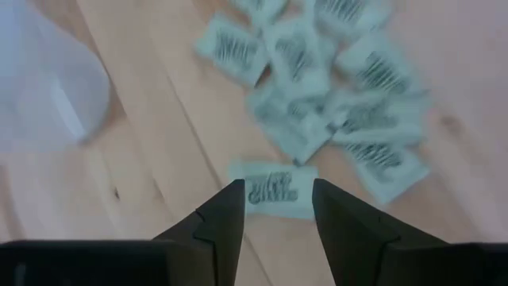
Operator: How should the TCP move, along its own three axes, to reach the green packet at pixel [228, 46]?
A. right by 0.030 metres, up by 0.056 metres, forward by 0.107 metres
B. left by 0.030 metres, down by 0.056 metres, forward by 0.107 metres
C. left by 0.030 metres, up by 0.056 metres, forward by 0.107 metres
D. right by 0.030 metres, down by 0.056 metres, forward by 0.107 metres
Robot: C.
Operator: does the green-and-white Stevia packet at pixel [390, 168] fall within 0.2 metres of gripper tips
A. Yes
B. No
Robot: A.
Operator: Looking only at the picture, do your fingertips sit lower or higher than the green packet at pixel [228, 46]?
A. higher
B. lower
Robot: B.
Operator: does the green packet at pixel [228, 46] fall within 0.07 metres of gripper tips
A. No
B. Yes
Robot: A.
